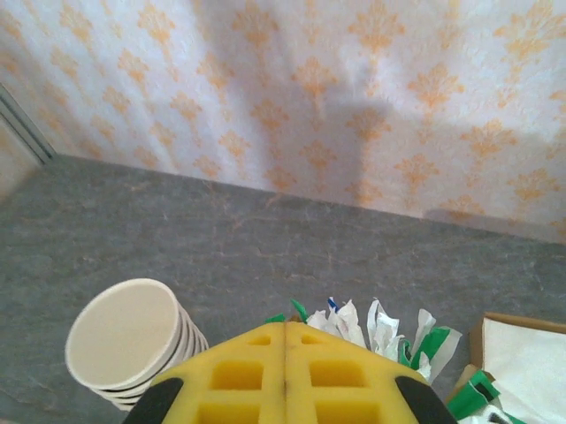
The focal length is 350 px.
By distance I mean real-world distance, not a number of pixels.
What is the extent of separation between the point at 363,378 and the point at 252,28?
16.91 inches

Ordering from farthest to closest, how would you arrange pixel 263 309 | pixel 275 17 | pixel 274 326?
pixel 263 309, pixel 275 17, pixel 274 326

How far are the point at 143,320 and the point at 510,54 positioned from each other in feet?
1.382

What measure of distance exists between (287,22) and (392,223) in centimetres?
32.6

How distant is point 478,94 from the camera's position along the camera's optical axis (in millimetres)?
379

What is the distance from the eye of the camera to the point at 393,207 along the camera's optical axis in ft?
1.805

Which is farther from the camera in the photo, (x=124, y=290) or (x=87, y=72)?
(x=87, y=72)

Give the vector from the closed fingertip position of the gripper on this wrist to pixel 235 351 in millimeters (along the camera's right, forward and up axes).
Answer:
(-11, -20, 5)

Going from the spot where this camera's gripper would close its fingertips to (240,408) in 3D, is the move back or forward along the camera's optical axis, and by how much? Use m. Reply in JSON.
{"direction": "back", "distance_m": 0.036}

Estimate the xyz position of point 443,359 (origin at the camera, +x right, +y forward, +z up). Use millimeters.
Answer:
(103, 225, -99)

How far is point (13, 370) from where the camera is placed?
1.519 feet

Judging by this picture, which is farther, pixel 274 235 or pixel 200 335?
pixel 274 235

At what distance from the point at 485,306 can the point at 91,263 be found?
23.30 inches

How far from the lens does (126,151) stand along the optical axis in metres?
0.691

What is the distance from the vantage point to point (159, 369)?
0.853 ft

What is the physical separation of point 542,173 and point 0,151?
3.146ft

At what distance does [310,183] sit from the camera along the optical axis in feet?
1.890

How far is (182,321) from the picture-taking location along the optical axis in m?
0.281

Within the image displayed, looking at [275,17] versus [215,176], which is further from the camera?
[215,176]

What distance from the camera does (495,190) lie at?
1.515ft

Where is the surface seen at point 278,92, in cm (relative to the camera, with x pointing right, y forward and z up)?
(-1.1, 46.7, 15.8)

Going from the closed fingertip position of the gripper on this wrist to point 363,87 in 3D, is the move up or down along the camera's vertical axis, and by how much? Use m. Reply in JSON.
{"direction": "up", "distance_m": 0.184}

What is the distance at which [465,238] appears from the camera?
511mm

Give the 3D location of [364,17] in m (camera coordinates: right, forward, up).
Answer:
(0.082, 0.361, 0.202)

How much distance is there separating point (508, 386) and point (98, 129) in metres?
0.752

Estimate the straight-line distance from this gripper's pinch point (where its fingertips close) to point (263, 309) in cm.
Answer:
39.9

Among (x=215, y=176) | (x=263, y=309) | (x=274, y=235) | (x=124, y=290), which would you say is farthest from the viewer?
(x=215, y=176)
